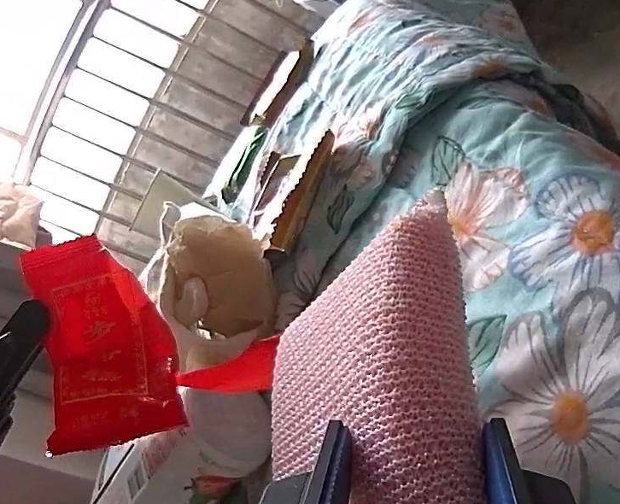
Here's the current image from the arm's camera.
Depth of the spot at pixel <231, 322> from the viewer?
0.313 m
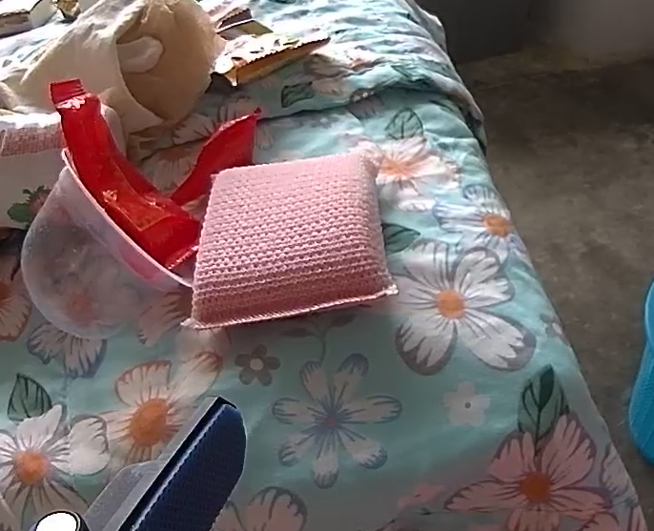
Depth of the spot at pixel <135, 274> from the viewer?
0.259 m
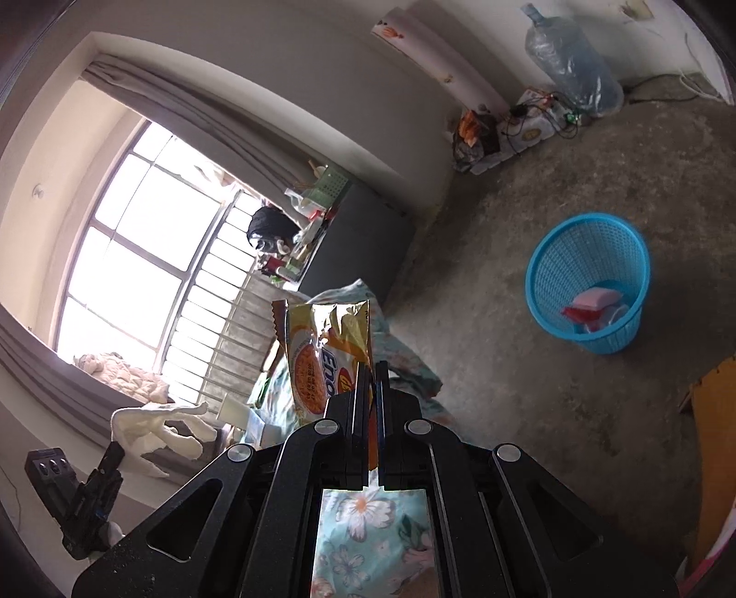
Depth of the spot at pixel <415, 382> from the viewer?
0.455 m
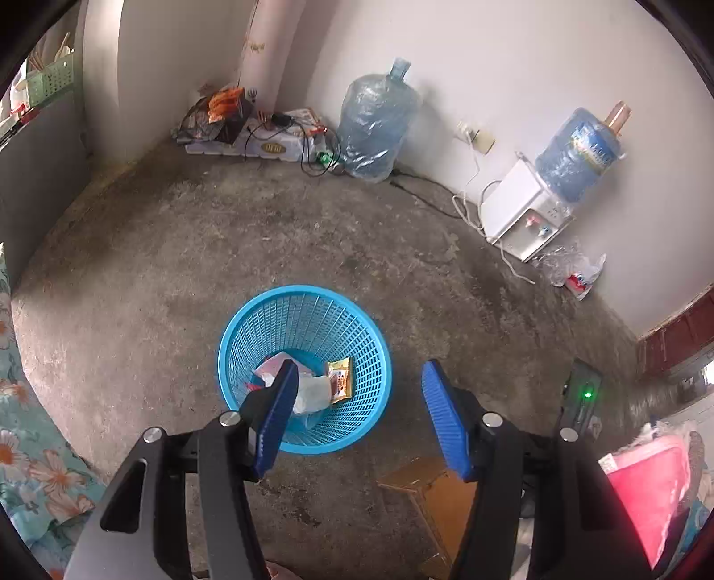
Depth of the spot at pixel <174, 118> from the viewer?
0.759 m
